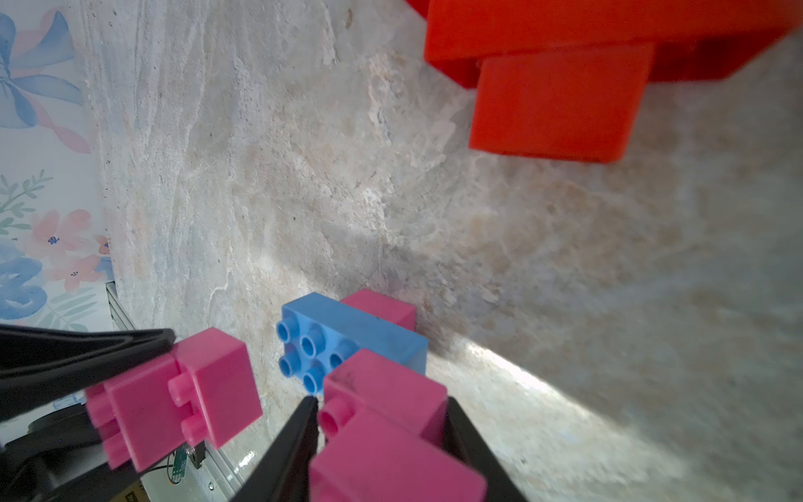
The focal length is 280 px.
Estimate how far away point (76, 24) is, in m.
0.357
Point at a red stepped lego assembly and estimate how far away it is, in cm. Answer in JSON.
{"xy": [558, 63], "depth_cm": 5.8}
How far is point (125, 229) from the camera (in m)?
0.392
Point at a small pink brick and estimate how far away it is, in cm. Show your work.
Location: (374, 304)
Edge pixels: (351, 294), (415, 319)
Apparent span = √((415 − 351)² + (319 − 294)²) = 69 px
Actual span ≈ 3.3 cm
Depth = focal length × actual span ÷ apparent span = 280 × 3.3 ÷ 69 = 13.4 cm
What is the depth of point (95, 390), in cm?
9.9
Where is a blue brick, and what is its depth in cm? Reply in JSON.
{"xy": [324, 330], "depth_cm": 10.8}
